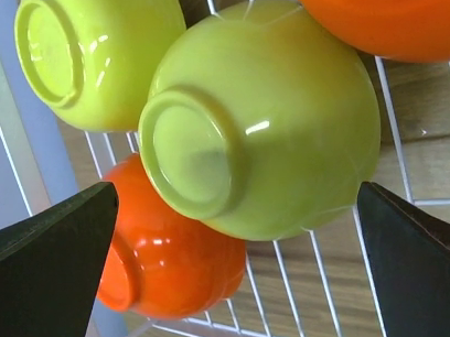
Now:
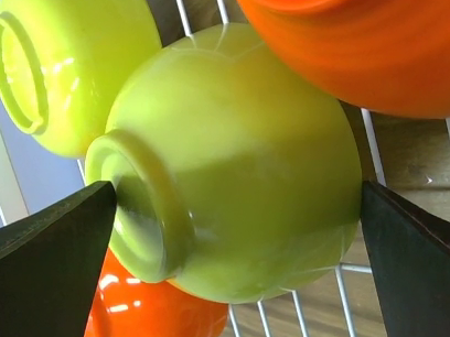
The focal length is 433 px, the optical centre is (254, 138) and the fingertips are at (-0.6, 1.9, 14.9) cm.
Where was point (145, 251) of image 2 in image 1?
[200, 193]
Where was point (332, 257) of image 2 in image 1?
[350, 196]
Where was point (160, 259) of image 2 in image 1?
[217, 197]
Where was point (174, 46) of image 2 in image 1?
[205, 22]
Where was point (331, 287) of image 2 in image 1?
[347, 242]
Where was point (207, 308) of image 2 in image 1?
[223, 266]
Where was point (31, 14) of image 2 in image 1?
out of view
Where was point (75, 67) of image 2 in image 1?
[109, 44]
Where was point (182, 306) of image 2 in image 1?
[203, 263]
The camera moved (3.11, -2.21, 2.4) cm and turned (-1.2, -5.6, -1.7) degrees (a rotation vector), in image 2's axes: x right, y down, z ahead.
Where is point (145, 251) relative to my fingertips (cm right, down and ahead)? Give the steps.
Match in image 1: (200, 193)
Lens distortion: small
With the camera's turn undone = (200, 193) rotated by (1.2, 5.6, 1.7) degrees = (241, 182)
Disparity in x = 241 - 145 = 96 px
Pixels from centre = 241 - 254 = -13 px
Depth = (focal length × move right - pixels from centre × move ahead) / disparity = (433 × 3.11 - (-13) × 2.4) / 96 = (1346.63 - (-31.2)) / 96 = 1377.83 / 96 = 14.4 cm
Right of the camera = (x - centre x) × depth / focal length = (145 - 254) × 14.4 / 433 = -3.6 cm
Down from the camera = (y - centre y) × depth / focal length = (251 - 138) × 14.4 / 433 = 3.8 cm
Offset = (right, down, depth) - fingertips = (-3.6, 3.8, 14.4) - (-0.6, 1.9, 14.9) = (-3.0, 1.9, -0.5) cm
Between the fingers? maybe
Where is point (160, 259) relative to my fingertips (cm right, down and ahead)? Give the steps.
Match in image 1: (217, 197)
Lens distortion: small
With the camera's turn undone = (217, 197) rotated by (1.2, 5.6, 1.7) degrees = (258, 187)
Disparity in x = 258 - 160 = 98 px
Pixels from centre = 258 - 254 = 4 px
Depth = (focal length × move right - pixels from centre × move ahead) / disparity = (433 × 3.11 - 4 × 2.4) / 98 = (1346.63 - 9.6) / 98 = 1337.03 / 98 = 13.6 cm
Right of the camera = (x - centre x) × depth / focal length = (160 - 254) × 13.6 / 433 = -3.0 cm
Down from the camera = (y - centre y) × depth / focal length = (259 - 138) × 13.6 / 433 = 3.8 cm
Offset = (right, down, depth) - fingertips = (-3.0, 3.8, 13.6) - (-0.6, 1.9, 14.9) = (-2.4, 1.9, -1.3) cm
Between the fingers? maybe
